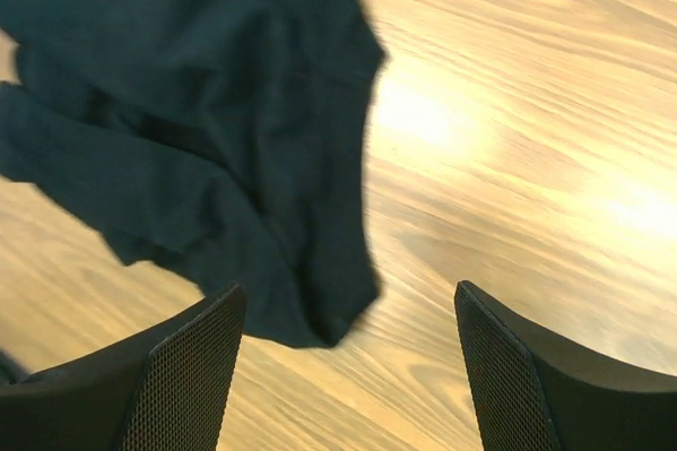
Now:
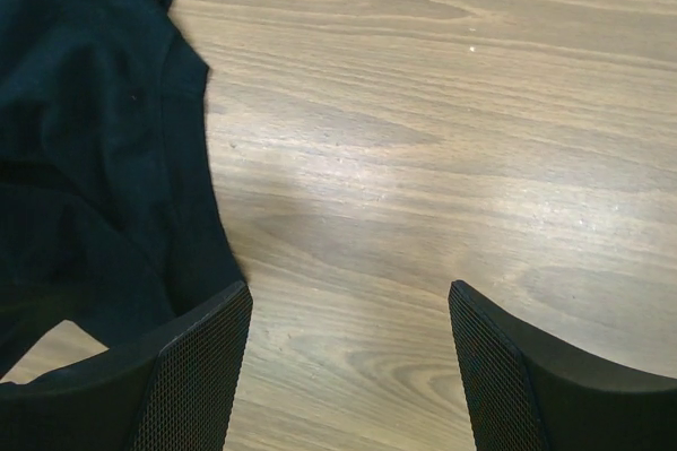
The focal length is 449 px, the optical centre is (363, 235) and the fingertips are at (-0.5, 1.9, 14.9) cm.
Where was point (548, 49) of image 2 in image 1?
out of view
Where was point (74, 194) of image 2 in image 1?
[223, 168]
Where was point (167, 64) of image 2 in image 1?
[341, 44]
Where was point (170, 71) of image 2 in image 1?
[342, 52]
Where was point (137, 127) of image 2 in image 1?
[297, 108]
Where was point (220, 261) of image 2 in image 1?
[356, 270]
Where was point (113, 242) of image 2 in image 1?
[253, 227]
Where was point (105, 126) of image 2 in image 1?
[267, 101]
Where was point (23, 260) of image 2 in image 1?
[166, 224]
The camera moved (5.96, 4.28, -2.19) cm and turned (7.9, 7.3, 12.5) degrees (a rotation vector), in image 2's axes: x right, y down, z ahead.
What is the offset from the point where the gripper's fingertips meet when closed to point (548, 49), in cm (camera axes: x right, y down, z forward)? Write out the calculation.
In image 1: out of view, so can't triangulate
Depth by eye ≈ 24.2 cm
Right of the camera = (x - centre x) × depth / focal length = (548 - 363) × 24.2 / 449 = 10.0 cm
Down from the camera = (y - centre y) × depth / focal length = (49 - 235) × 24.2 / 449 = -10.0 cm
From the fingertips = (right, down, depth) - fingertips = (10.0, -10.0, 24.2) - (-0.5, 1.9, 14.9) = (10.5, -11.9, 9.3) cm
If I closed now, would that point be between the fingertips? no
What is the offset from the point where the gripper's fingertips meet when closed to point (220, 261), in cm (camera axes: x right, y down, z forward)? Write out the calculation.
In image 1: (356, 270)
Lens distortion: small
With the camera's turn undone = (356, 270) rotated by (-7.9, -7.3, -12.5) degrees = (313, 341)
Shift in x = 313 - 220 = 93 px
Pixels from centre = 313 - 363 = -50 px
Depth = (focal length × move right - pixels from centre × move ahead) / shift = (449 × 5.96 - (-50) × (-2.19)) / 93 = (2676.04 - 109.5) / 93 = 2566.54 / 93 = 27.6 cm
Right of the camera = (x - centre x) × depth / focal length = (220 - 363) × 27.6 / 449 = -8.8 cm
Down from the camera = (y - centre y) × depth / focal length = (261 - 235) × 27.6 / 449 = 1.6 cm
From the fingertips = (right, down, depth) - fingertips = (-8.8, 1.6, 27.6) - (-0.5, 1.9, 14.9) = (-8.3, -0.3, 12.7) cm
If I closed now, would that point be between the fingertips? no
